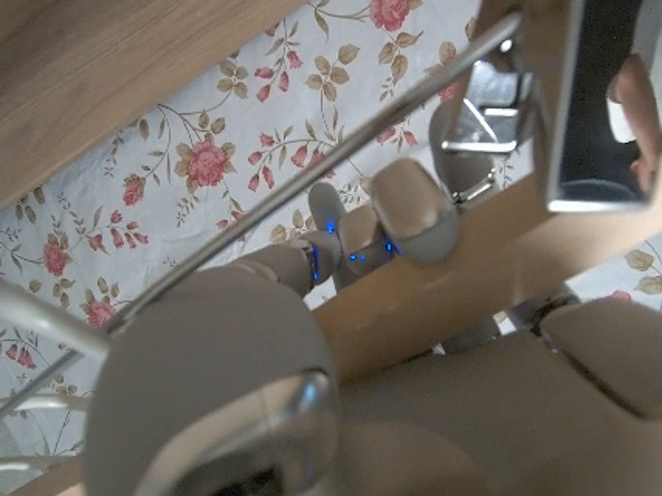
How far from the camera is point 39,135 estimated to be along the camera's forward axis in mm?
443

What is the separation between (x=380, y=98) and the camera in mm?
408

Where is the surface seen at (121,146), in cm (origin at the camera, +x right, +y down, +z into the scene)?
(-29.2, -12.9, 51.2)

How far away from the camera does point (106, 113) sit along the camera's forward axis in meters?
0.454

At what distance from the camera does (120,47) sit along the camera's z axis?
1.244 ft

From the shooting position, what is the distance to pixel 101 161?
0.524 meters

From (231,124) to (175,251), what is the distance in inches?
7.08

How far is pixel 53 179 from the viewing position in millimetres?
552

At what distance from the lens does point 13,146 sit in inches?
17.43

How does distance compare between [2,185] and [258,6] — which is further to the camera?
[2,185]

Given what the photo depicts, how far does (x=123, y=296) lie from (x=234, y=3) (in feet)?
1.302

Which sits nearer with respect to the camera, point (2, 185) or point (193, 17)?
point (193, 17)

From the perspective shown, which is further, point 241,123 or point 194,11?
point 241,123

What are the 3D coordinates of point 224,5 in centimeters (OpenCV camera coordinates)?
(-11.0, -23.1, 38.4)

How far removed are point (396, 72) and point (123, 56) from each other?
294 millimetres

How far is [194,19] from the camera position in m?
0.385

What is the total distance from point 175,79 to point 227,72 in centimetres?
6.2

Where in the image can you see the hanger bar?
[583,234]
